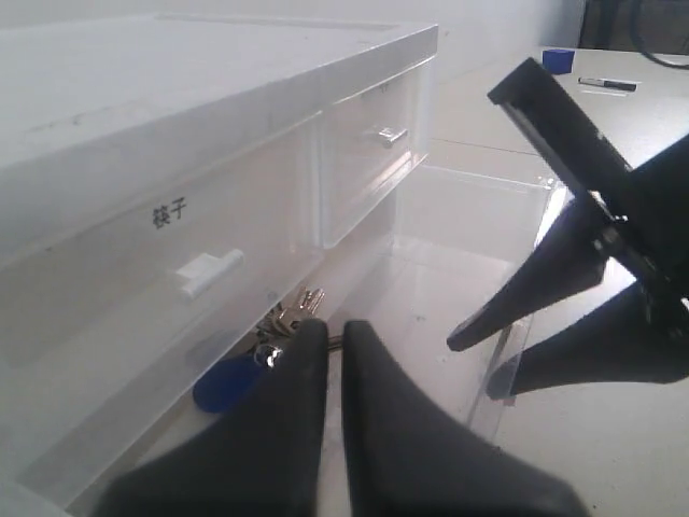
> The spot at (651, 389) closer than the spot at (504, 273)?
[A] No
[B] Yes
B
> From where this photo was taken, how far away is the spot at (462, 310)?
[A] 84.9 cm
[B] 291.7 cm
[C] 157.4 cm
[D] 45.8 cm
D
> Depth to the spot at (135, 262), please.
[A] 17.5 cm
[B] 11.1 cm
B
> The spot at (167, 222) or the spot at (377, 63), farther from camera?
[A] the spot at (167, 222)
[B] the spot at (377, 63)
B
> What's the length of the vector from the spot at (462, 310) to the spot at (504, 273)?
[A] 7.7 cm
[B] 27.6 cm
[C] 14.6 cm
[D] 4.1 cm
A
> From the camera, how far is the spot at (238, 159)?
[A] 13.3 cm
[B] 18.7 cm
A
